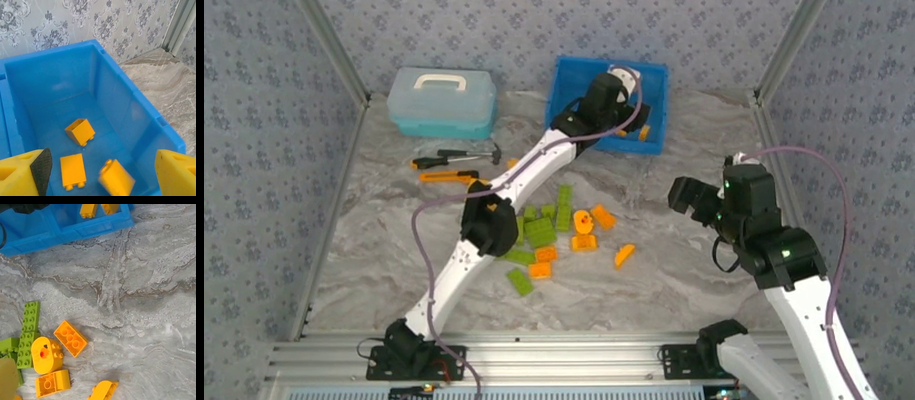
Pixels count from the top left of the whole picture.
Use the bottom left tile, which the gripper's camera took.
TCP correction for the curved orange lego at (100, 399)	Left: 1.1 inches, down: 8.3 inches.
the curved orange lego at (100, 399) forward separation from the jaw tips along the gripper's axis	5.5 inches.
